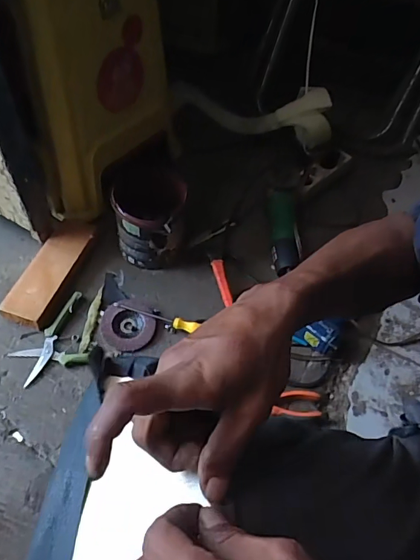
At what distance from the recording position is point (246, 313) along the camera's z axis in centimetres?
30.1

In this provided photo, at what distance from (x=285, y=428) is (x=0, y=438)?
47.6 centimetres

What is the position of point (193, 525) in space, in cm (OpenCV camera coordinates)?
(-1.0, 14.4, 26.0)

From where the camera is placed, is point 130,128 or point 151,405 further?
point 130,128

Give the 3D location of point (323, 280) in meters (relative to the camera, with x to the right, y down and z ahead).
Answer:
(0.087, 0.000, 0.334)

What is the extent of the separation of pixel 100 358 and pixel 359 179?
87.7 centimetres

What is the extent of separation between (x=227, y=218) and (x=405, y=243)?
57.6cm

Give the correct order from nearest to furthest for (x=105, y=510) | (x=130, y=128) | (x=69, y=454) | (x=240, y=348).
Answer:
(x=240, y=348)
(x=105, y=510)
(x=69, y=454)
(x=130, y=128)

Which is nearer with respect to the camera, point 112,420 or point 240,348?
point 112,420

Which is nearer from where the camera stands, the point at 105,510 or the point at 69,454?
the point at 105,510

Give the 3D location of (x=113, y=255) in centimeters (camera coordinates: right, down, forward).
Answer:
(-19.5, -5.0, 85.8)

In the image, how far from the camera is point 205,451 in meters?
0.277

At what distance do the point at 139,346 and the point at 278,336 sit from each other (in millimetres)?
503

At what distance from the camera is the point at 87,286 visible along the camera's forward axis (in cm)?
80.4

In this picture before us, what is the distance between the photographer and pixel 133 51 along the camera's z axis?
77.3cm

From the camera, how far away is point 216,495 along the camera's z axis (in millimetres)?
275

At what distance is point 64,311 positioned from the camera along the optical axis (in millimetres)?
763

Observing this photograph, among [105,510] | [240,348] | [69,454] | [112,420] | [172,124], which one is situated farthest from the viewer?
[172,124]

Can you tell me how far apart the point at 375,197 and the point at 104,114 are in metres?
0.676

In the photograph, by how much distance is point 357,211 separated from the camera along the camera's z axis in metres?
1.034

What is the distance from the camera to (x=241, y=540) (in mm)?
242

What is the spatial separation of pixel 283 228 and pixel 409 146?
50.9cm

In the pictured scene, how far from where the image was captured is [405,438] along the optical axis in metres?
0.432
